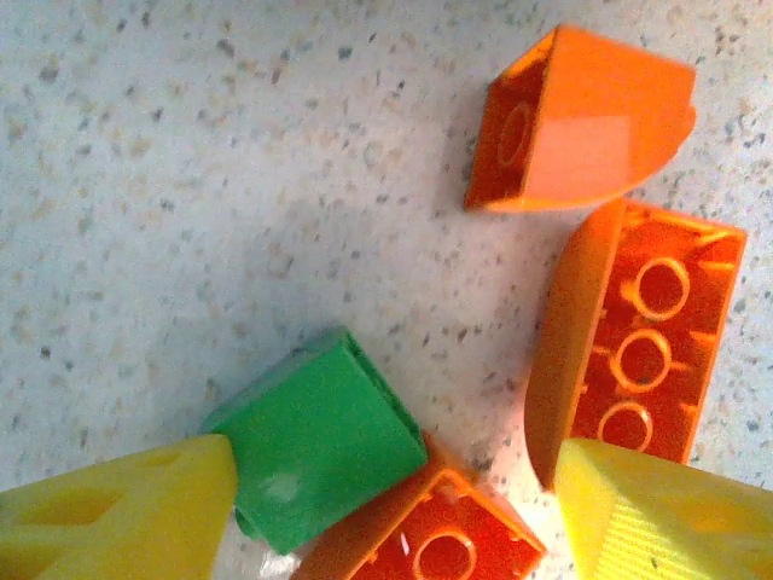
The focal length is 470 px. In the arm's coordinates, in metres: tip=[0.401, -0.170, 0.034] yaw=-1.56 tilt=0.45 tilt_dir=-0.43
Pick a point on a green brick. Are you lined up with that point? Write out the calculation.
Green brick: pixel (317, 439)
Spot straight below the gripper: (389, 454)
Error right in the image ≈ -0.015 m
Error up in the image ≈ 0.004 m
Image right, in the arm's axes = (cos(yaw), sin(yaw)) = (cos(-1.56), sin(-1.56)) = (0.011, -1.000)
Image up, in the arm's axes = (-sin(yaw), cos(yaw)) = (1.000, 0.011)
Move = error right · image right + error up · image up = -0.015 · (0.011, -1.000) + 0.004 · (1.000, 0.011) = (0.004, 0.015) m
Target = tip + move = (0.401, -0.170) + (0.004, 0.015) = (0.405, -0.155) m
Length of the move = √(0.004² + 0.015²) = 0.016 m
Lined up (within 0.02 m)? 0.016 < 0.02, so yes
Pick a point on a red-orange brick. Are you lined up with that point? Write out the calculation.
Red-orange brick: pixel (425, 547)
Spot straight below the gripper: (389, 454)
Error right in the image ≈ 0.008 m
Error up in the image ≈ -0.021 m
Image right, in the arm's axes = (cos(yaw), sin(yaw)) = (cos(-1.56), sin(-1.56)) = (0.011, -1.000)
Image up, in the arm's axes = (-sin(yaw), cos(yaw)) = (1.000, 0.011)
Move = error right · image right + error up · image up = 0.008 · (0.011, -1.000) + (-0.021) · (1.000, 0.011) = (-0.021, -0.008) m
Target = tip + move = (0.401, -0.170) + (-0.021, -0.008) = (0.380, -0.178) m
Length of the move = √((-0.021)² + (-0.008)²) = 0.022 m
Lined up (within 0.02 m)? 0.022 ≥ 0.02, so no
